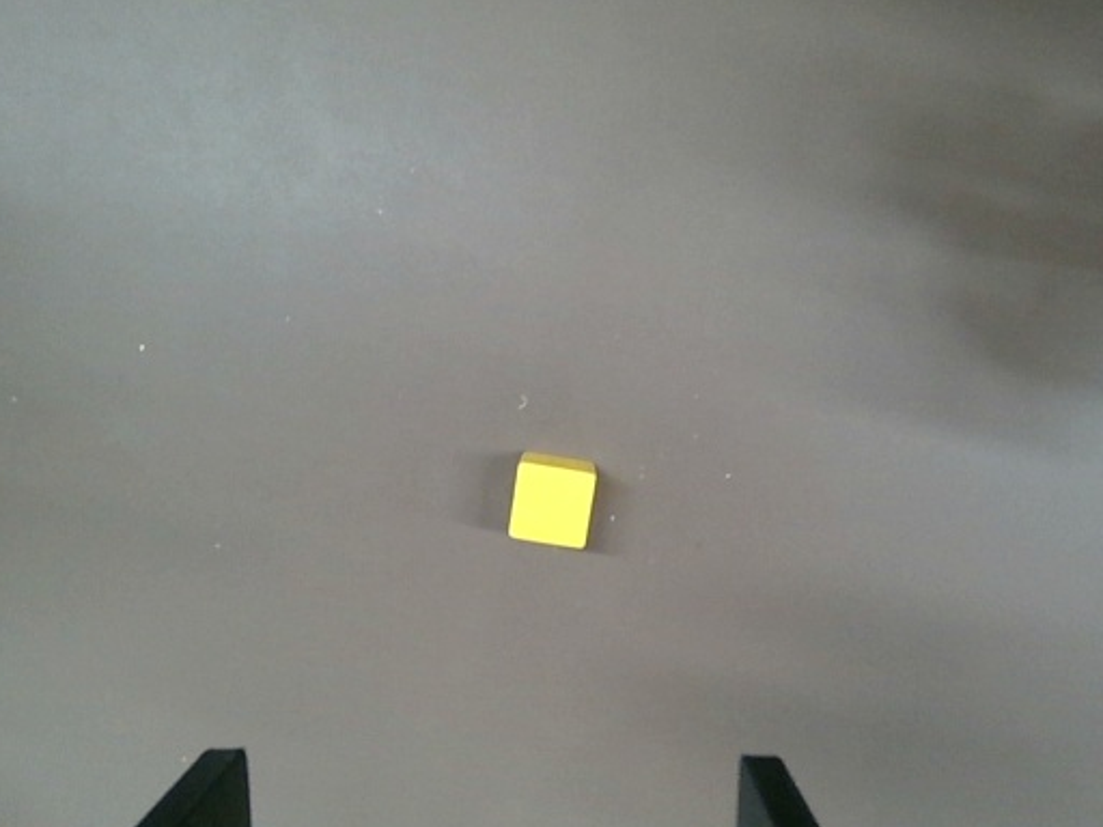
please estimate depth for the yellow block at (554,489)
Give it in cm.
54.2 cm
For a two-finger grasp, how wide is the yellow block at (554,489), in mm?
52 mm
